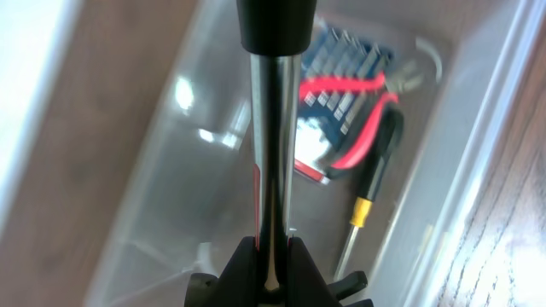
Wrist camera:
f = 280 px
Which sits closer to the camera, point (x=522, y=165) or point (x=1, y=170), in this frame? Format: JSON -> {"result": "point (x=522, y=165)"}
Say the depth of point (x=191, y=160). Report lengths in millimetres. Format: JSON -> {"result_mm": 290}
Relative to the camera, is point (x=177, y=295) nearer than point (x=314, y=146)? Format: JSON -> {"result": false}
